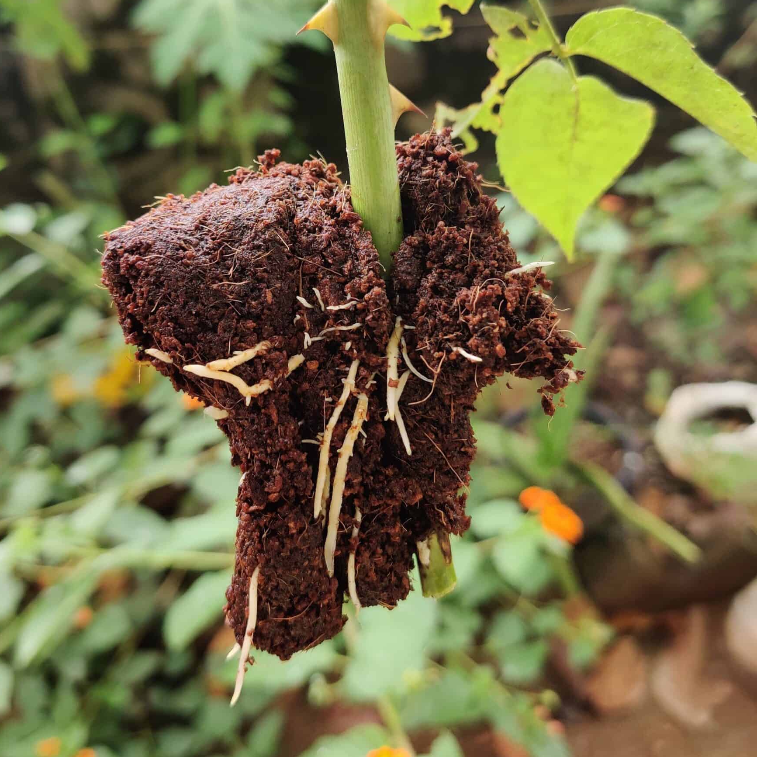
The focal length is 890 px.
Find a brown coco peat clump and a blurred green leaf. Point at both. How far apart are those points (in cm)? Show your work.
Brown coco peat clump: pixel (336, 370), depth ≈ 14.4 cm
Blurred green leaf: pixel (222, 16), depth ≈ 51.8 cm
Gap across the image ≈ 18.5 cm
Depth gap = 51.8 − 14.4 = 37.4 cm
Distance = √(gap across the image² + depth gap²) = √(18.5² + 37.4²) = 41.7 cm
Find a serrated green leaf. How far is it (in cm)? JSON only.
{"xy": [566, 143], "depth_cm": 15.8}
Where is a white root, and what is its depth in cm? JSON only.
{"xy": [343, 479], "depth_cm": 14.3}
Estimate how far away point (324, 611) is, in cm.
14.8
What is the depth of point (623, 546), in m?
0.518
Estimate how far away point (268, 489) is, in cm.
14.0
